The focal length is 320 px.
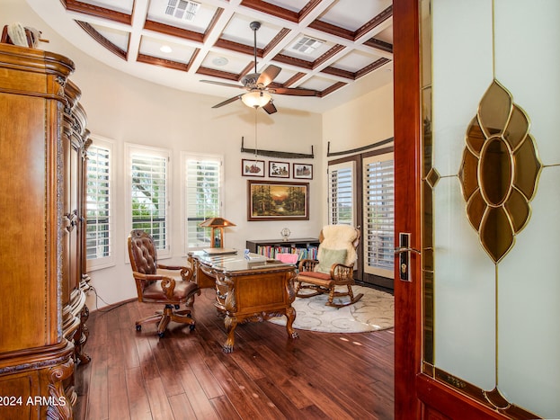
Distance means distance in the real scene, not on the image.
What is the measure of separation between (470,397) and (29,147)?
2.22 meters

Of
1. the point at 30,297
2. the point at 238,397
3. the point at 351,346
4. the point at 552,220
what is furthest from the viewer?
the point at 351,346

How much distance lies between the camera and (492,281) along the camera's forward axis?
131 cm

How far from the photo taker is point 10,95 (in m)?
1.45

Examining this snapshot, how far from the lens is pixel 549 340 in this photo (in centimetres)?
112

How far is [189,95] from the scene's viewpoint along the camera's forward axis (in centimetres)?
589

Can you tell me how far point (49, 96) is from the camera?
59.2 inches

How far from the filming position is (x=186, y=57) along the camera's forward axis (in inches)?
190

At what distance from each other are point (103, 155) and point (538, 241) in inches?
201

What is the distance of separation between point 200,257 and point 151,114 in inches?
109

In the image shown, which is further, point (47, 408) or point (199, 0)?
point (199, 0)

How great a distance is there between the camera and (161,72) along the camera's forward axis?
5111 mm

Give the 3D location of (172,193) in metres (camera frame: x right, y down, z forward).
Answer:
(-1.90, -0.28, 5.69)

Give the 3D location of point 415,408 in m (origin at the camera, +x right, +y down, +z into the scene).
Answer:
(0.67, 0.97, 1.58)

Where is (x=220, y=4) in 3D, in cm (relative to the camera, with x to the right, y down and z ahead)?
(-64, -221, 348)

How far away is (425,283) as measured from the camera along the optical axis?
1.57 meters

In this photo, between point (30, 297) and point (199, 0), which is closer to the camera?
point (30, 297)

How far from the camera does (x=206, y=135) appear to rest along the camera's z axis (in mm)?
6084

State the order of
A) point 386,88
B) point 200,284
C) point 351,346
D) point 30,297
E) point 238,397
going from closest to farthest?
point 30,297 < point 238,397 < point 351,346 < point 200,284 < point 386,88

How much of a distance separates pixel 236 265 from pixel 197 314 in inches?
51.9

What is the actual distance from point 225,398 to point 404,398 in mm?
1343

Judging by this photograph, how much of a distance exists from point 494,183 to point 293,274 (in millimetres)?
2530

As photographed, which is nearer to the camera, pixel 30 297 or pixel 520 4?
pixel 520 4
